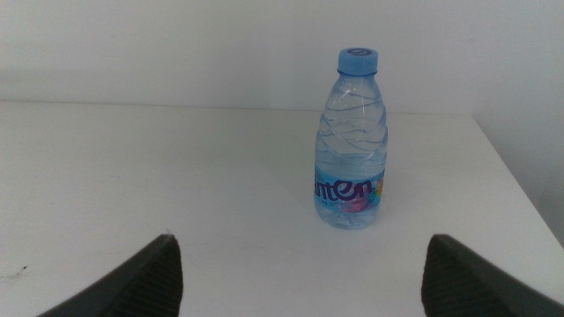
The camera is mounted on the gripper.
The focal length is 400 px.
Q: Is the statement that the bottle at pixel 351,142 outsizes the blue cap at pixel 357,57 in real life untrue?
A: no
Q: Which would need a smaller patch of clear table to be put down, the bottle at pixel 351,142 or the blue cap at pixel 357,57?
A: the blue cap
